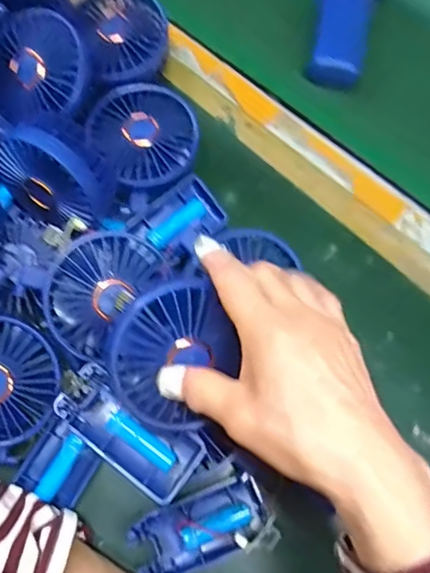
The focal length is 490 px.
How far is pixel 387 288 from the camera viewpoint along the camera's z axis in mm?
396

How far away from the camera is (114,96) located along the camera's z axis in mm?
393

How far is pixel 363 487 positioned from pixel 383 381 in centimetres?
19.2

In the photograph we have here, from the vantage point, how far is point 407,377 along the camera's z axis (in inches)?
15.01

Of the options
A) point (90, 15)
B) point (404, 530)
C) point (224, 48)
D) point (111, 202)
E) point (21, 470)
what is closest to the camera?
point (404, 530)

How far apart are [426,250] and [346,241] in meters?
0.061

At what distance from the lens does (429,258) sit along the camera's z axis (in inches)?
15.89

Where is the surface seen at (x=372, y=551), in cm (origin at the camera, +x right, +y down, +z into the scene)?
(6.3, 10.7, 19.9)

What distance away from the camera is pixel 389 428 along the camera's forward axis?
221 millimetres

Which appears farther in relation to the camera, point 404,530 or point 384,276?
point 384,276

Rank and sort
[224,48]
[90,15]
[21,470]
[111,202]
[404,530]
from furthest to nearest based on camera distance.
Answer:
1. [224,48]
2. [90,15]
3. [111,202]
4. [21,470]
5. [404,530]

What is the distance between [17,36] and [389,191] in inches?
12.59

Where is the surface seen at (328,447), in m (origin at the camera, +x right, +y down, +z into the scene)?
(0.047, 0.068, 0.207)

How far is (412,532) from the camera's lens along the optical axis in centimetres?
19.8

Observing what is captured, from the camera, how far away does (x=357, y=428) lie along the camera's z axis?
208 mm

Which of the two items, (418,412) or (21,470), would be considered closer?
(21,470)

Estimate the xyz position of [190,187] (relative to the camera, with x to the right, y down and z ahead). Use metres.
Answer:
(-0.020, -0.074, 0.377)

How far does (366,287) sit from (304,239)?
62 mm

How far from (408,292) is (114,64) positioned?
29.4cm

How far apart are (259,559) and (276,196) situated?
28.4 centimetres

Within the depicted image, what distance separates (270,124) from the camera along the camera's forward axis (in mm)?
437

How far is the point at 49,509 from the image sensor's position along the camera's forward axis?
29.1 centimetres
